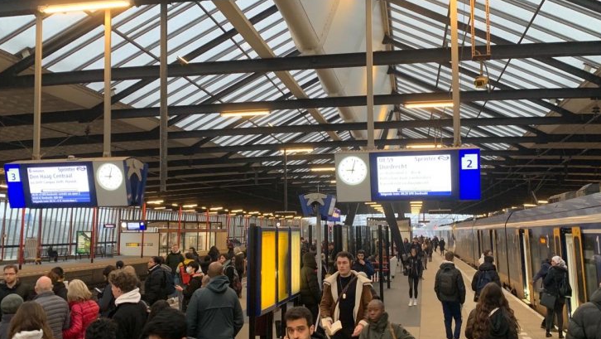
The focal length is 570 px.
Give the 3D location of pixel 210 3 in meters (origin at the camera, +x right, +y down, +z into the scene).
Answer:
(-2.08, -3.83, 13.13)

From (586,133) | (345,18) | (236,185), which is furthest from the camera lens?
(236,185)

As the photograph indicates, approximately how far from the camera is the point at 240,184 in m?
42.1

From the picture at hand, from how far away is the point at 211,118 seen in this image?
2272 cm

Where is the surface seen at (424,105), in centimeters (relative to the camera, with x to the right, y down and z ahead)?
(330, -170, 1518)

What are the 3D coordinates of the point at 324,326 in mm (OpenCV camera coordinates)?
(275, 1768, 6414)

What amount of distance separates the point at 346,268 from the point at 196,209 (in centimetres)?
5474

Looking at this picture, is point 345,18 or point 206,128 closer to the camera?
point 345,18

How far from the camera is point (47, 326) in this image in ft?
14.3

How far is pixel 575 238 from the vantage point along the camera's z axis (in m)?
11.1

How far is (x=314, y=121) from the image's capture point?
28.9 meters

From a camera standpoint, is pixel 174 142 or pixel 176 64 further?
pixel 174 142

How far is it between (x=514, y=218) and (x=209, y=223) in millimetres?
20202

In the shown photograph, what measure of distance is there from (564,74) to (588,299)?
8121mm

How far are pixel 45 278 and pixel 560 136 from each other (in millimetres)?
22230

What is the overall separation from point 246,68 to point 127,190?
585 centimetres

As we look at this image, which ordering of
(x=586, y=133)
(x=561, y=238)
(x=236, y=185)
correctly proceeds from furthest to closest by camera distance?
(x=236, y=185) → (x=586, y=133) → (x=561, y=238)

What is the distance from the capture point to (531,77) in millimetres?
17650

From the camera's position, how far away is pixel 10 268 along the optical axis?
26.7 feet

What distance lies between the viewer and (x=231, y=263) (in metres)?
14.2

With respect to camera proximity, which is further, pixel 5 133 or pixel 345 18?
pixel 5 133

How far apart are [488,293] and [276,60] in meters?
9.13

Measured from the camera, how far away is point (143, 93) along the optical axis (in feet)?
58.4
